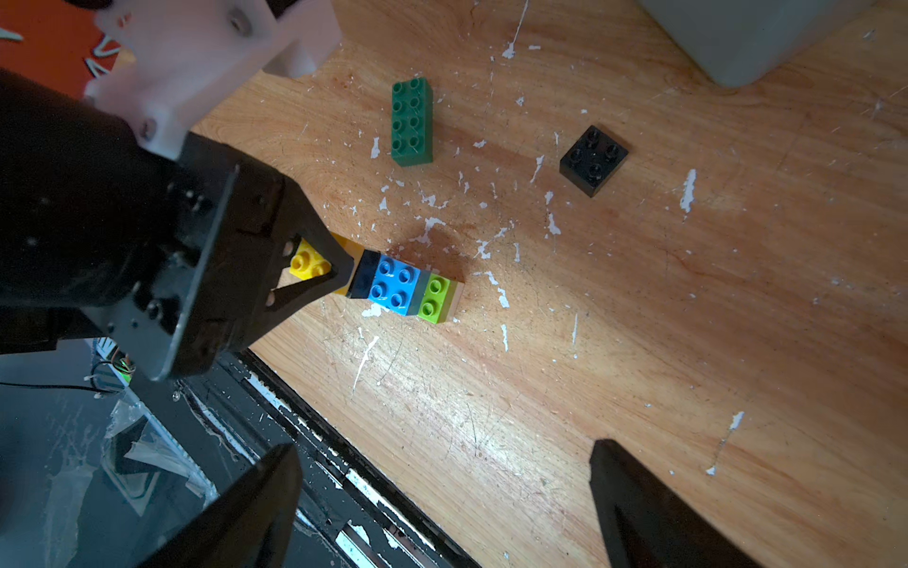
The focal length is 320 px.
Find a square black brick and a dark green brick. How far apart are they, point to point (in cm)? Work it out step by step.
Square black brick: at (597, 155), depth ~ 22.1 cm
Dark green brick: at (411, 93), depth ~ 27.6 cm
Difference across the image ~ 15.2 cm
Depth difference = 27.6 - 22.1 = 5.5 cm
Distance = sqrt(difference across the image**2 + depth difference**2) = sqrt(15.2**2 + 5.5**2) = 16.2 cm
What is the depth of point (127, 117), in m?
0.10
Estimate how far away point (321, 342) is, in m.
0.30
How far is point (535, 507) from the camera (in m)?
0.23
